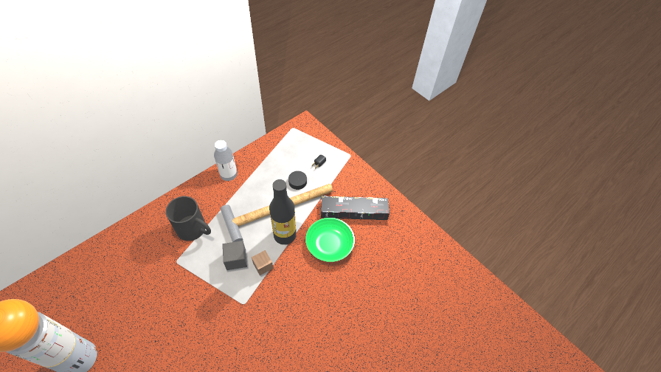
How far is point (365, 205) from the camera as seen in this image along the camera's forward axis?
110.6cm

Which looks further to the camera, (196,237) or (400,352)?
(196,237)

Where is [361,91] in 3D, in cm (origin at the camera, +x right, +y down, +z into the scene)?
(18.4, -55.3, 241.2)

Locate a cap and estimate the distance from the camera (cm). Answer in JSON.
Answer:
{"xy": [297, 180], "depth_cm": 116.1}

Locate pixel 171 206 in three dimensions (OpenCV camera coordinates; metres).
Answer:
(-0.397, 0.051, 1.025)

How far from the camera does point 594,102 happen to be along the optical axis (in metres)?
2.44

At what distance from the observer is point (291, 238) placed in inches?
41.45

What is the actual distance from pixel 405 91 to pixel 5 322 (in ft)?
7.08

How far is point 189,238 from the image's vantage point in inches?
41.36

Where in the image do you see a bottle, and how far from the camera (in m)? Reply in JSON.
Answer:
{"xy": [282, 214], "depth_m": 0.948}

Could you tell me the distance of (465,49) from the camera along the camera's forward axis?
2.27 meters

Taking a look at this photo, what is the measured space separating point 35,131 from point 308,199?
74.7 cm

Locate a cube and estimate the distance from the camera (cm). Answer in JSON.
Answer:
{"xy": [262, 263], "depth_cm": 99.6}

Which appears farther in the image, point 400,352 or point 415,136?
point 415,136

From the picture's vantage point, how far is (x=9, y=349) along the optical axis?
0.66 metres

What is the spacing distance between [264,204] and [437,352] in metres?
0.57

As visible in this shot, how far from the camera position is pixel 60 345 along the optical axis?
0.76 meters

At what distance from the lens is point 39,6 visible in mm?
912

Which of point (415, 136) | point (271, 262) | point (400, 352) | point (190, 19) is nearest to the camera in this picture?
point (400, 352)

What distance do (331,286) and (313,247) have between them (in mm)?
109
